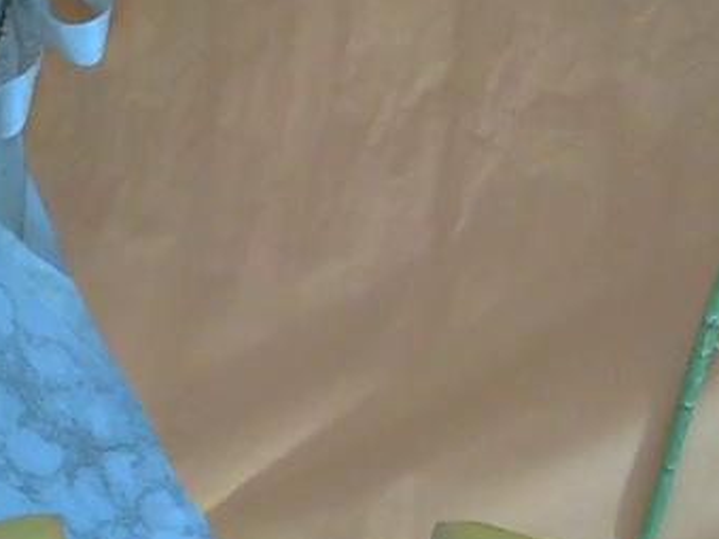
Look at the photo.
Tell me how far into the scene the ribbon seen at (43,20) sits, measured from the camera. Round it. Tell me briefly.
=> The distance from the camera to the ribbon seen at (43,20) is 15 inches.
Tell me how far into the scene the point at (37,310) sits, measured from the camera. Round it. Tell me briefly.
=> The distance from the camera to the point at (37,310) is 16 inches.
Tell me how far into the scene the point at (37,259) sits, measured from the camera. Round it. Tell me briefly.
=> The distance from the camera to the point at (37,259) is 16 inches.
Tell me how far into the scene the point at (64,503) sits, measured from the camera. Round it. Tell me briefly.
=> The distance from the camera to the point at (64,503) is 16 inches.
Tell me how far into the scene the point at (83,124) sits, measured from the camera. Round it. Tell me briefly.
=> The distance from the camera to the point at (83,124) is 15 inches.
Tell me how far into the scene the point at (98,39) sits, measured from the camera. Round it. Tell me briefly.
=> The distance from the camera to the point at (98,39) is 14 inches.
